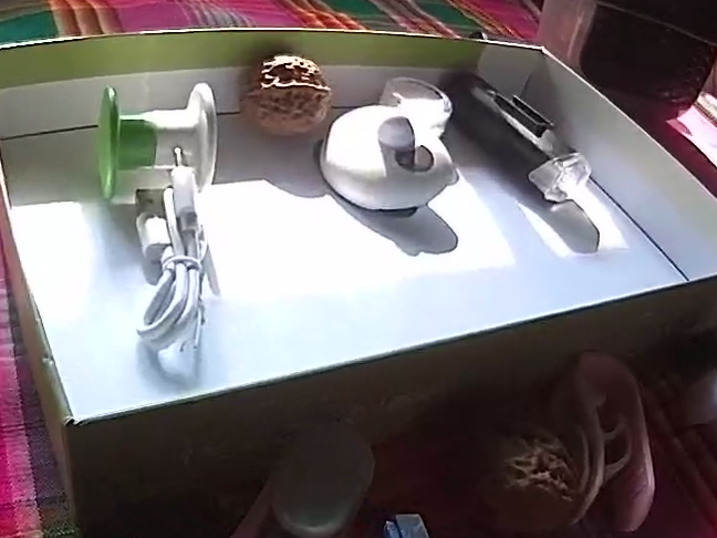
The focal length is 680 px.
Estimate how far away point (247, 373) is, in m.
0.162
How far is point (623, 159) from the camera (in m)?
0.251
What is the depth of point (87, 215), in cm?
18.8
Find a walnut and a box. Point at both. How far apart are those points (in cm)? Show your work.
Walnut: at (291, 101), depth ≈ 21.6 cm
Box: at (340, 311), depth ≈ 18.4 cm
Offset in the image plane ≈ 7.4 cm
Depth offset = 21.6 − 18.4 = 3.2 cm
Total distance = √(offset in the image plane² + depth offset²) = √(7.4² + 3.2²) = 8.1 cm
